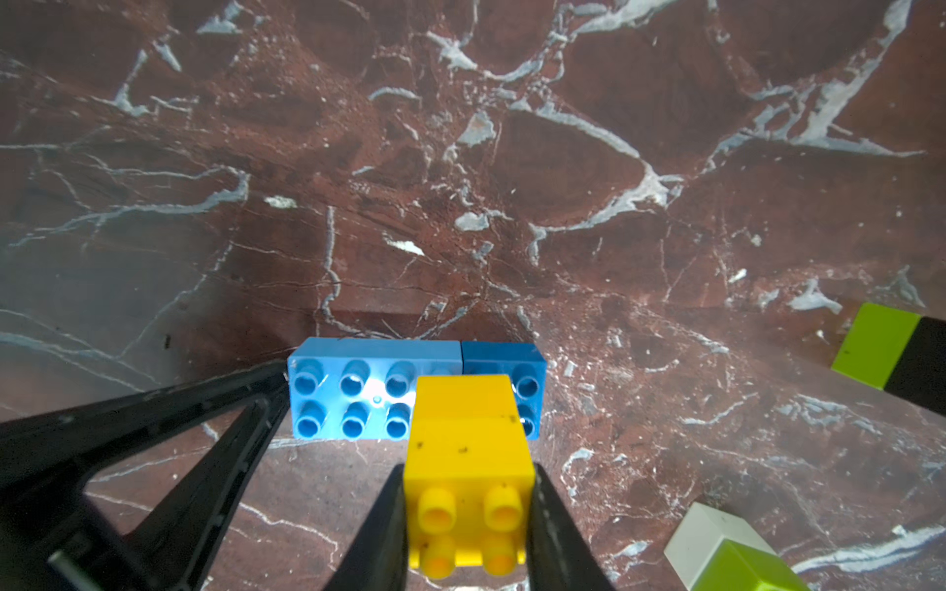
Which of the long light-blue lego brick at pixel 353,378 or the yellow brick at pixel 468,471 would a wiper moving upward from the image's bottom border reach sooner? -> the yellow brick
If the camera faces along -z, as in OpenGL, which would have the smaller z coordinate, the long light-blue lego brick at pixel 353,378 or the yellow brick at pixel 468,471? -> the long light-blue lego brick
